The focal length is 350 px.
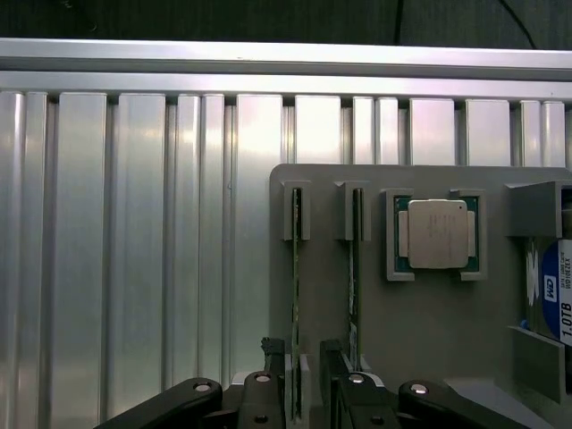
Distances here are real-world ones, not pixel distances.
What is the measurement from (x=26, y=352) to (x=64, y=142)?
14.1cm

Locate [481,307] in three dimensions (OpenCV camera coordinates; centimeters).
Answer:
(13.0, 5.9, 23.1)

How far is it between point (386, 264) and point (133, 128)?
7.46 inches

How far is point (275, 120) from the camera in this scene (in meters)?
0.239

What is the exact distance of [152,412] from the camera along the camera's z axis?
0.286ft

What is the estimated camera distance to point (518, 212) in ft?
0.744

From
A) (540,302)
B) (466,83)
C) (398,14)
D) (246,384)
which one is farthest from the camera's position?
(398,14)

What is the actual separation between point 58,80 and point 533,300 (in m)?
0.343

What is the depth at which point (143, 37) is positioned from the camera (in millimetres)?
1092

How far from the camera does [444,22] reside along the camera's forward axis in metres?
1.145

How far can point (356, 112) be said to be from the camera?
242 mm

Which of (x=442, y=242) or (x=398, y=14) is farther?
(x=398, y=14)

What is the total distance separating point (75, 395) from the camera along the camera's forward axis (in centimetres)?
22.8

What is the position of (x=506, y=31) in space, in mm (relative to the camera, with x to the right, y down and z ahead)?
(734, -621, 1155)

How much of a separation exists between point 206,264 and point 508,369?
213mm

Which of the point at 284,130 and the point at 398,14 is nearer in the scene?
the point at 284,130

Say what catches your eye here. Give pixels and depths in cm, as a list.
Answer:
- processor chip (437, 233): 21.8 cm
- grey holder (428, 313): 22.9 cm
- hard drive (558, 290): 20.2 cm

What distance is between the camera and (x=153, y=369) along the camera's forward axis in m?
0.231
